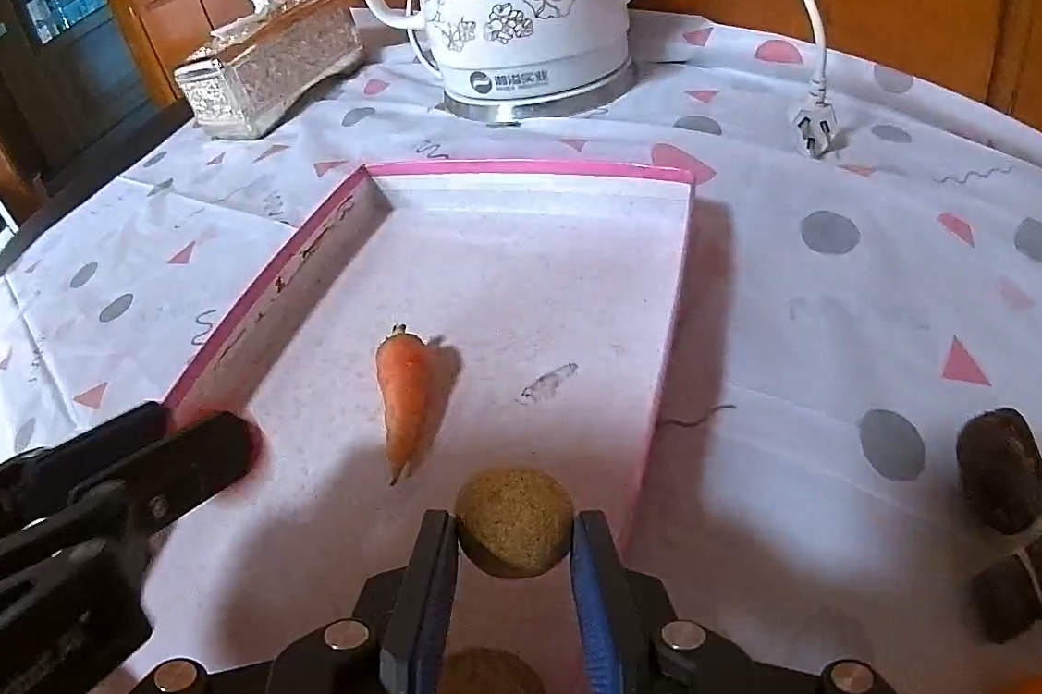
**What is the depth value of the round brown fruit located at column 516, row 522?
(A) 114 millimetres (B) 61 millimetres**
A

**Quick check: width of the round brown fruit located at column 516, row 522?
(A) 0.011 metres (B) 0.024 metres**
B

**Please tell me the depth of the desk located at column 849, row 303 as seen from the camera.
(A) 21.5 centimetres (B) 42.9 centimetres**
A

